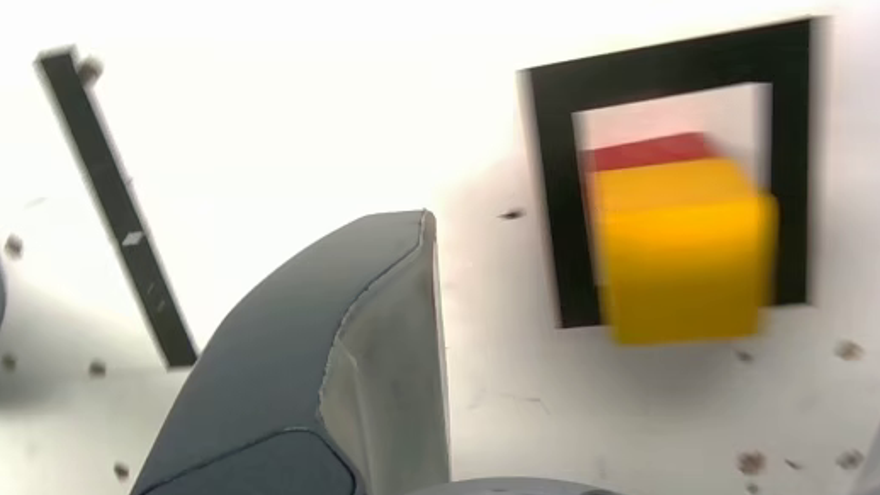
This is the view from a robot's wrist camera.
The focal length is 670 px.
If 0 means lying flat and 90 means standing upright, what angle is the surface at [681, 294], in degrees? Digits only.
3

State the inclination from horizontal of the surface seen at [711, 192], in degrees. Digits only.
90

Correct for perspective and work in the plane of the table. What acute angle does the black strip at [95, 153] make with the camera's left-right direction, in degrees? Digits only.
78

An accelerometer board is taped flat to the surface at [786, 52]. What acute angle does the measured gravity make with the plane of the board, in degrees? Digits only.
90

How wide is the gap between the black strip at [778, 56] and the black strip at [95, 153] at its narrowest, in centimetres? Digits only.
17.1

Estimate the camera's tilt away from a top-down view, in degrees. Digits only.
25

